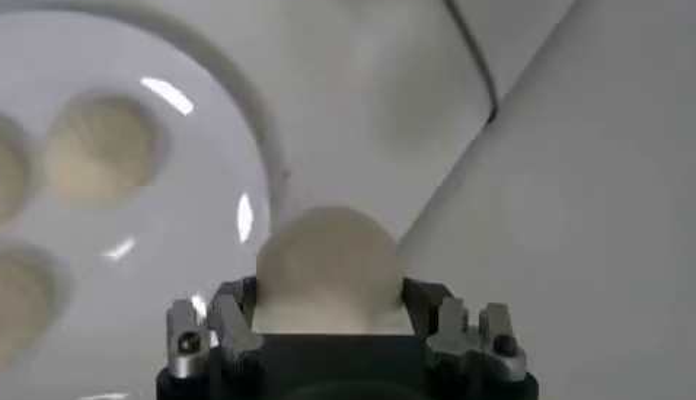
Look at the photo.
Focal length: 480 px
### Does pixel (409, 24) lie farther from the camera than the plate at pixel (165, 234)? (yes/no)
Yes.

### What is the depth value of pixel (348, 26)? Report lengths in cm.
44.3 centimetres.

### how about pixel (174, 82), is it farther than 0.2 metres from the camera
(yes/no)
Yes.

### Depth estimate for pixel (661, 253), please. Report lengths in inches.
22.0 inches.

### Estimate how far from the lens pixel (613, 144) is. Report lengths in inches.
20.3 inches.

